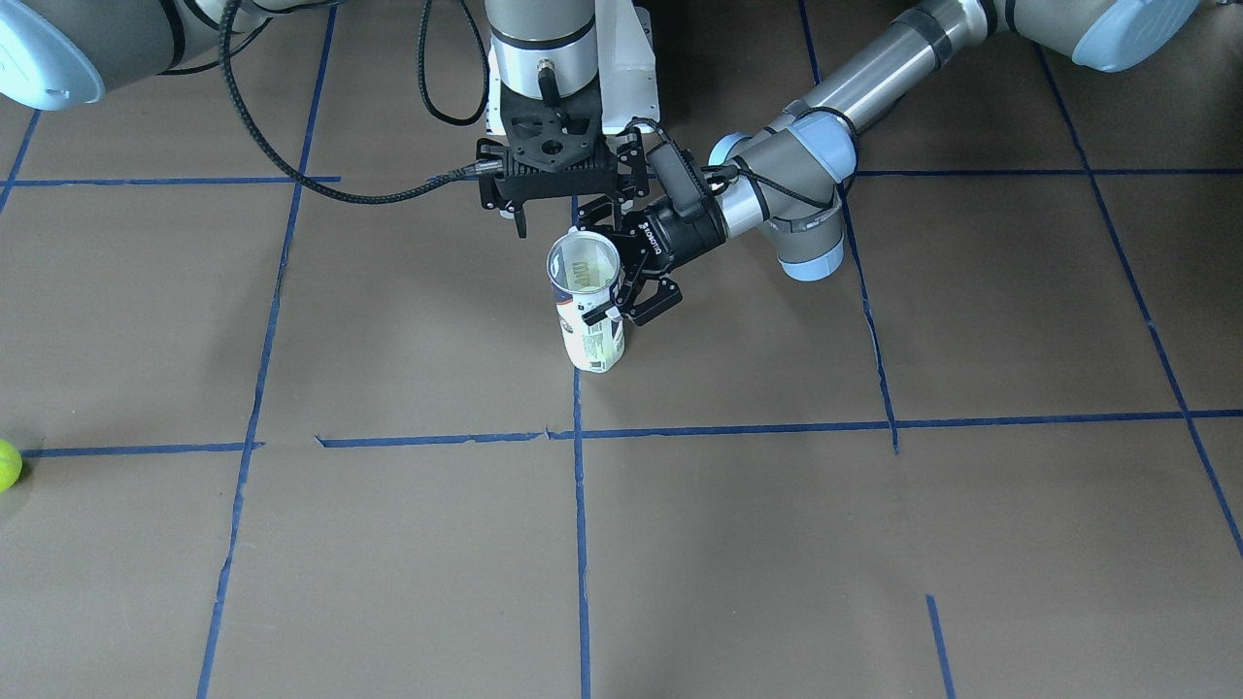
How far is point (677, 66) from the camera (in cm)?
109.7
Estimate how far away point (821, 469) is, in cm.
82.9
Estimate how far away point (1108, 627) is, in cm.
76.7
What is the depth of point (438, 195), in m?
0.964
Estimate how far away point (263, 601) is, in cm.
74.5
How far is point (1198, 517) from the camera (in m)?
0.825
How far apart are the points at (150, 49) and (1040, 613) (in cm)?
110.7
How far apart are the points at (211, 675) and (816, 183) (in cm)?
81.4
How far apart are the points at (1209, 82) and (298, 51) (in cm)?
151.1
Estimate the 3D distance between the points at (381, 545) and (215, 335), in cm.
36.4
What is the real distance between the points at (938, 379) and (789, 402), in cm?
20.8
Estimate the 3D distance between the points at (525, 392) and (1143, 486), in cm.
78.6
